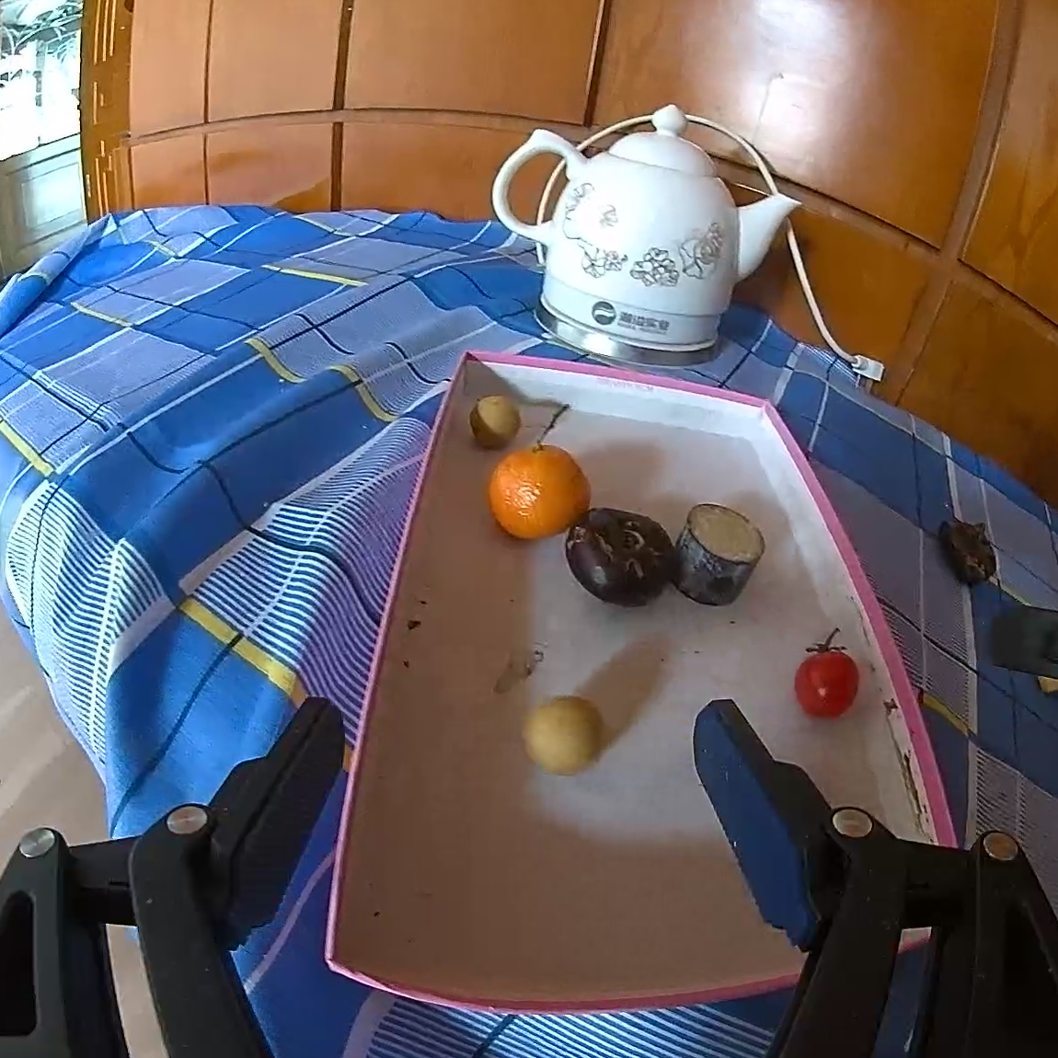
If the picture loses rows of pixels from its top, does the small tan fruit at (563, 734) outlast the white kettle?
yes
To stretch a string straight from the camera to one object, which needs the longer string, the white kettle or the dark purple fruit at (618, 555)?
the white kettle
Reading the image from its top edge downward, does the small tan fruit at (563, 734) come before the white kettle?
no
